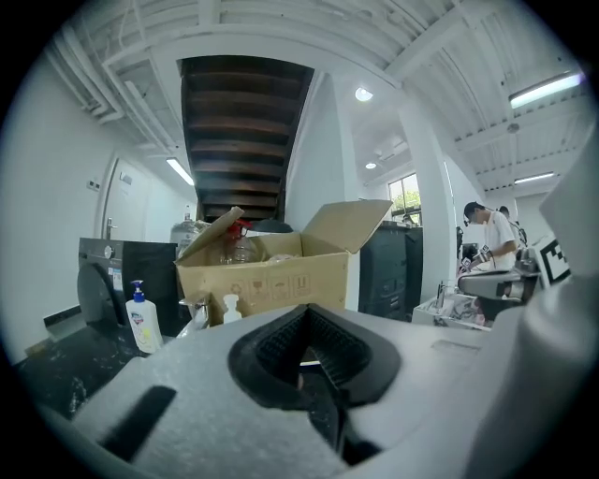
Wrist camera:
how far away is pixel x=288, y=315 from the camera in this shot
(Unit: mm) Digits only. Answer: 91
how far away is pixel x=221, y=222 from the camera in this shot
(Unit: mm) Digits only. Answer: 361
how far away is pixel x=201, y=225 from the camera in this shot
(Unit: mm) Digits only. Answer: 1298
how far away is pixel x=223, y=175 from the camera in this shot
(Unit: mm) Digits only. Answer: 1666
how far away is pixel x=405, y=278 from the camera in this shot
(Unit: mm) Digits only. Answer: 1019
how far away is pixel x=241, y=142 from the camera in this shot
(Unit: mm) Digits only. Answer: 1404
